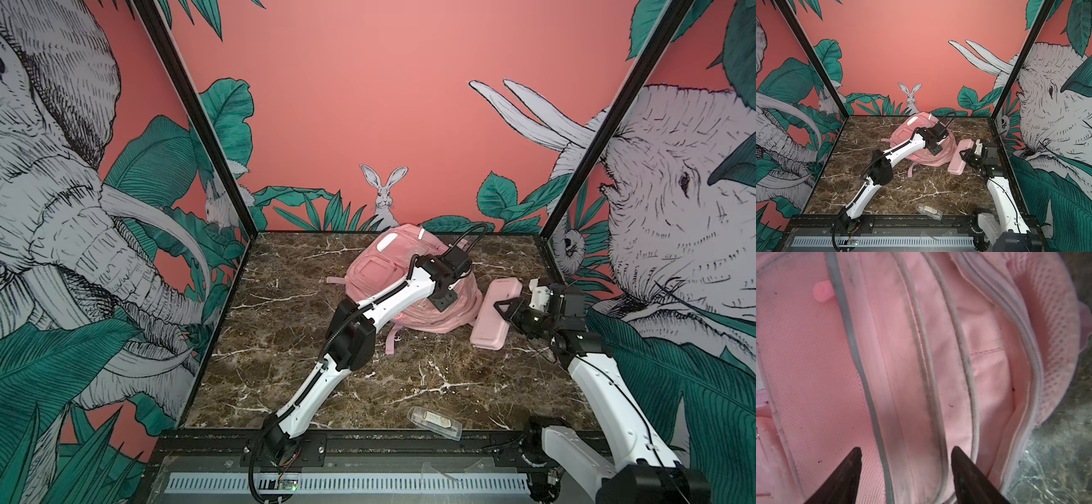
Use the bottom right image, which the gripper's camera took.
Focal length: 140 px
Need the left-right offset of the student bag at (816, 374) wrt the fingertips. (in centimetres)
left 7.5cm
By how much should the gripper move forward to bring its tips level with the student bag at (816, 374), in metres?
0.049m
